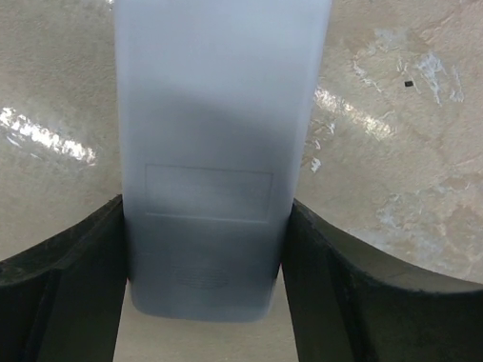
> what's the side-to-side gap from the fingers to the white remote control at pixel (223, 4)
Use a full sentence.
The lateral offset of the white remote control at pixel (223, 4) from the gripper fingertips is 0.5 cm right.
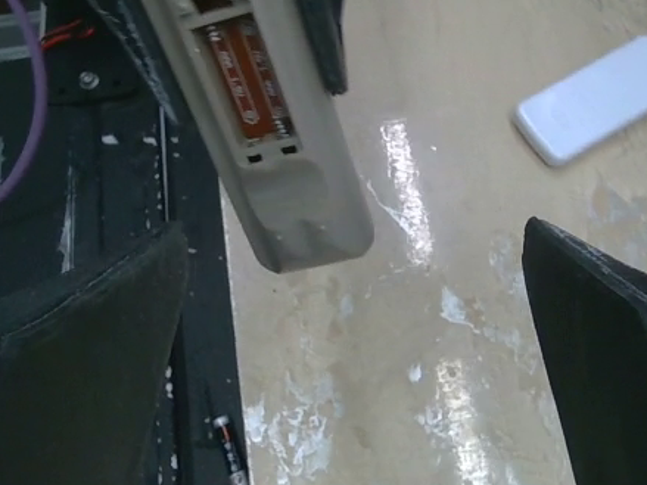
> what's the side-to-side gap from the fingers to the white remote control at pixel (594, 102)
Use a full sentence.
The lateral offset of the white remote control at pixel (594, 102) from the gripper fingertips is 17.1 cm right.
